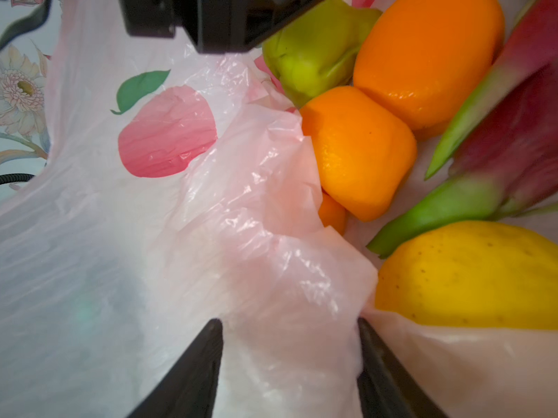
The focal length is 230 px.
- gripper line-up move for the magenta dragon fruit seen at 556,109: 9.4 centimeters to the right; 7.7 centimeters up
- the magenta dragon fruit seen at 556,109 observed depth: 8.0 centimeters
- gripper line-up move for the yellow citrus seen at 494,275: 7.6 centimeters to the right; 2.7 centimeters up
